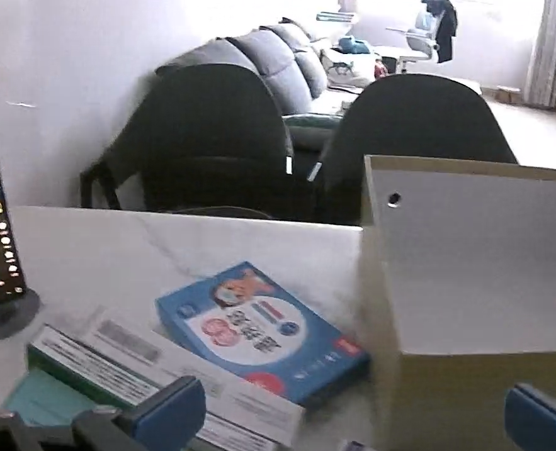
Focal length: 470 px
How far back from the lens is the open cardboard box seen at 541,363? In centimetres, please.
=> 21.7 cm.
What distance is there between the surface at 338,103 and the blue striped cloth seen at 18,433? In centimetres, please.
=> Not in the image.
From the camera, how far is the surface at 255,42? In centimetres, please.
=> 199.6 cm.
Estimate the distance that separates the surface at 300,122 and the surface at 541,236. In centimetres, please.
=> 93.1 cm.
